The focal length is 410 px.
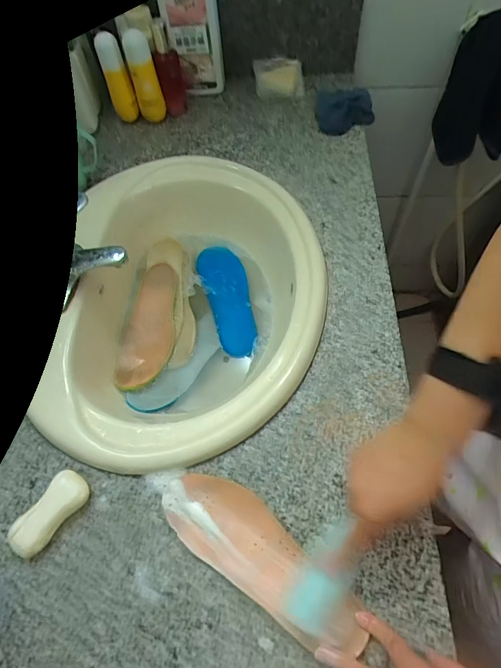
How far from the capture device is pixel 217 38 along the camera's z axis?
0.723m

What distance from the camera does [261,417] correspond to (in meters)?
0.500

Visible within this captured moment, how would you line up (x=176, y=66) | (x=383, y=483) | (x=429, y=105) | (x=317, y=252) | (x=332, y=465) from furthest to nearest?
(x=429, y=105) → (x=176, y=66) → (x=317, y=252) → (x=332, y=465) → (x=383, y=483)

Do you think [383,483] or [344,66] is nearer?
[383,483]

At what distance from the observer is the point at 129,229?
72.7 cm

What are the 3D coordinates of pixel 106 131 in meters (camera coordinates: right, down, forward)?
(-0.272, -0.382, 0.775)

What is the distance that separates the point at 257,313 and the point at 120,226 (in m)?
0.293

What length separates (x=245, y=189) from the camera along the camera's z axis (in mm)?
673

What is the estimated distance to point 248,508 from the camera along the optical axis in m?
0.446

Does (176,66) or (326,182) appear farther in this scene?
(176,66)

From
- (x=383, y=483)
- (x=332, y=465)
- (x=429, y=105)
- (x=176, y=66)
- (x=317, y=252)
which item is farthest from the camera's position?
(x=429, y=105)

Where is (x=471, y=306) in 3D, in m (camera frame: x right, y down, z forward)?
(0.189, -0.024, 0.350)

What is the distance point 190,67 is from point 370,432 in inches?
27.88

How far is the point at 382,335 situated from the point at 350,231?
18.0 cm

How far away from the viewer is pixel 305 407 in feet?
1.653

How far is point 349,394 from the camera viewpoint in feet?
1.666

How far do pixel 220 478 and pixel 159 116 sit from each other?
65.7cm

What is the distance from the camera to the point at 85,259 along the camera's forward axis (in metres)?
0.568

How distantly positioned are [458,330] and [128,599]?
0.415m

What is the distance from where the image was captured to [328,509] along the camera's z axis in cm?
44.6

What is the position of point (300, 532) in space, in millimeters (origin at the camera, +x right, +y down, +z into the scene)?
(54, 212, 436)

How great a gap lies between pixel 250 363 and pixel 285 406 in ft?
0.454

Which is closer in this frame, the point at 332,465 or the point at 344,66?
the point at 332,465
